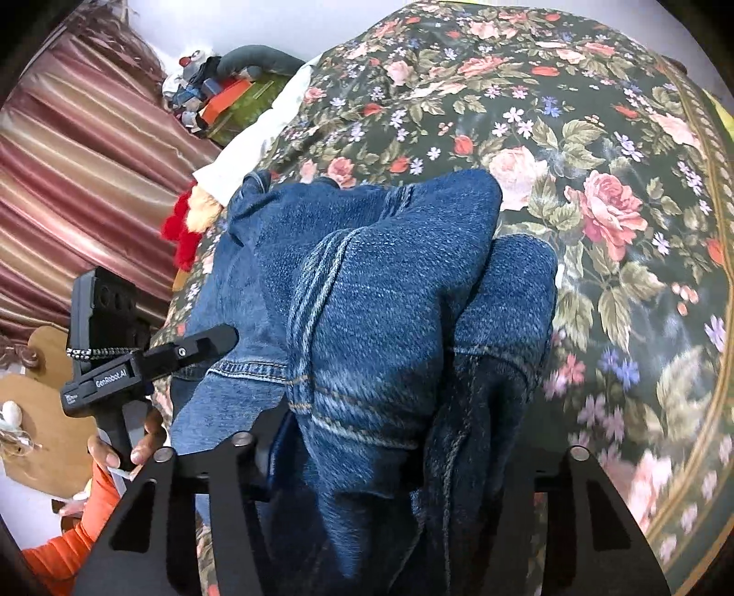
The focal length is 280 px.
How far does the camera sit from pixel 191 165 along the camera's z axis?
1.328 m

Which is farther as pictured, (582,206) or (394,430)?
(582,206)

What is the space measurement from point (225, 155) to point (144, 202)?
120.9 centimetres

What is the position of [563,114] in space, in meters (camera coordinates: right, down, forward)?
(0.138, -0.140, 0.128)

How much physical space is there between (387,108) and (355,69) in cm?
23.1

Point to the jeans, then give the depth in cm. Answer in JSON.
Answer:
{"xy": [381, 298], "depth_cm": 6.4}

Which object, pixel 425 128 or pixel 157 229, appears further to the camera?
pixel 157 229

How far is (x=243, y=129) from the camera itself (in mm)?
1188

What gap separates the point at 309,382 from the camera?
0.065m

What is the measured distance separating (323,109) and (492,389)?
49.4cm

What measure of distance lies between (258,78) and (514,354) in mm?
1734

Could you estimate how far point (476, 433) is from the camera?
0.062m

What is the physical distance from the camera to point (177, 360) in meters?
0.148

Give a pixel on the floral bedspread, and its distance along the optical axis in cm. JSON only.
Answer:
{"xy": [597, 184], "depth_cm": 11.9}

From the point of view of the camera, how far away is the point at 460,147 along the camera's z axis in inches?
7.11

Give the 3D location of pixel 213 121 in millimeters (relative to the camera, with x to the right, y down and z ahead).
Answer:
(-834, -1003, 1076)

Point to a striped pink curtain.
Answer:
(69, 184)

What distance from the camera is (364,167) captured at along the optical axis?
260 mm

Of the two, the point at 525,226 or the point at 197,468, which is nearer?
the point at 197,468

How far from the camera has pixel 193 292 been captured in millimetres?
374
